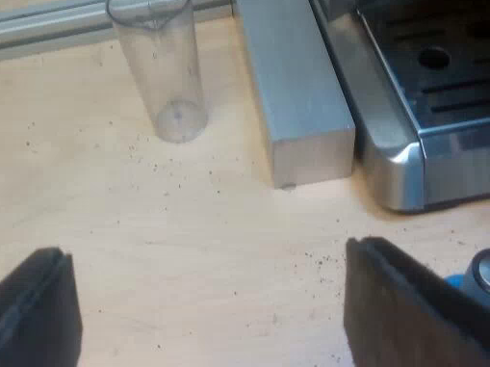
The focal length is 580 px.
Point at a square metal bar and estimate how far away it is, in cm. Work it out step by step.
Pixel: (288, 78)
Edge pixels: (247, 48), (319, 32)
Apparent span = sqrt((319 - 247)^2 + (48 - 32)^2) = 74 px
True span: about 5.1 cm
Depth = focal length * true span / apparent span = 580 * 5.1 / 74 = 40.0 cm
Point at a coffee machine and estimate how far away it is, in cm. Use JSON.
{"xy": [432, 68], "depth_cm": 36.6}
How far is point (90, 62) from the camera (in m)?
0.494
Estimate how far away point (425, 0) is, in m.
0.402
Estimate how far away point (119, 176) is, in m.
0.411
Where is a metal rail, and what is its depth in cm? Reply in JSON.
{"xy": [18, 30], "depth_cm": 49.6}
